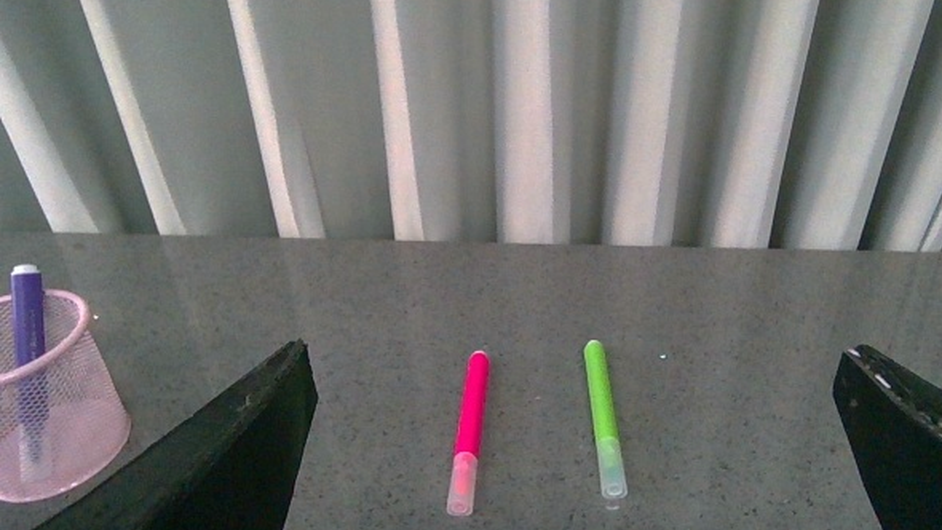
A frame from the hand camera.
<question>Alignment to the pink pen, two components please: lateral and vertical.
Options: left by 3.6 centimeters, then down by 26.1 centimeters | right by 3.6 centimeters, then down by 26.1 centimeters | left by 3.6 centimeters, then up by 26.1 centimeters | right by 3.6 centimeters, then up by 26.1 centimeters</question>
<answer>left by 3.6 centimeters, then down by 26.1 centimeters</answer>
<question>I need the approach-axis distance from the fingertips to the pink pen.
Options: 24.5 centimeters | 6.8 centimeters | 12.9 centimeters</question>
<answer>24.5 centimeters</answer>
